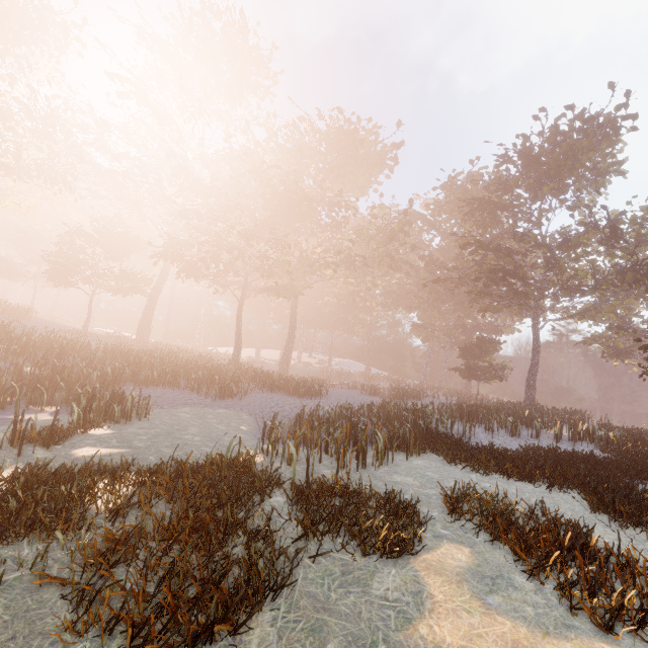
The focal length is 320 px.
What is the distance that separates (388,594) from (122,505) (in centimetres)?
432

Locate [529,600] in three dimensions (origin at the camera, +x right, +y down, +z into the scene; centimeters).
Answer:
(270, 365, 427)

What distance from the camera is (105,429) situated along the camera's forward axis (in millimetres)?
10633

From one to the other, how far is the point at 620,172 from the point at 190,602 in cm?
3888

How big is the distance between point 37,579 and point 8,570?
46 cm

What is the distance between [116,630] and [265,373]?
29.5m

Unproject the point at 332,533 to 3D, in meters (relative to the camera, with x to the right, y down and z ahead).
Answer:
(0.14, 3.47, 5.38)

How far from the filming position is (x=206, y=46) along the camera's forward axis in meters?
35.4

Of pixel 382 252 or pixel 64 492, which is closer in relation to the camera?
pixel 64 492

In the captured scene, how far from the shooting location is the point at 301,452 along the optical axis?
1083 cm

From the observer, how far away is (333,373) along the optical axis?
188 feet

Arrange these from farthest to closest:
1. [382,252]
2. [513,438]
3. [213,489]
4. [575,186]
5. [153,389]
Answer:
1. [382,252]
2. [575,186]
3. [153,389]
4. [513,438]
5. [213,489]

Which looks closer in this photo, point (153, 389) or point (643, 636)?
point (643, 636)

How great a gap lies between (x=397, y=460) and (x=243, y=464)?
5670 mm

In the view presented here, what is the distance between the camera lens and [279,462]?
916 centimetres

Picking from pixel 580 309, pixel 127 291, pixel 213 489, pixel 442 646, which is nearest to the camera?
pixel 442 646

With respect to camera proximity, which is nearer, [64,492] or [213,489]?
[64,492]

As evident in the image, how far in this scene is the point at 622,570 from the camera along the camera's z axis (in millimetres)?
5023

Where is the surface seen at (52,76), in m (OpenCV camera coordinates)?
(-24.50, -22.31, 29.20)

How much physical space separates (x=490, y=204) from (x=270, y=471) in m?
35.8

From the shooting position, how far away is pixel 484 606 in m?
4.07

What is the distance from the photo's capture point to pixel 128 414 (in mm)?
12305

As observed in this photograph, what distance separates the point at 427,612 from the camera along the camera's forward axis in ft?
12.8
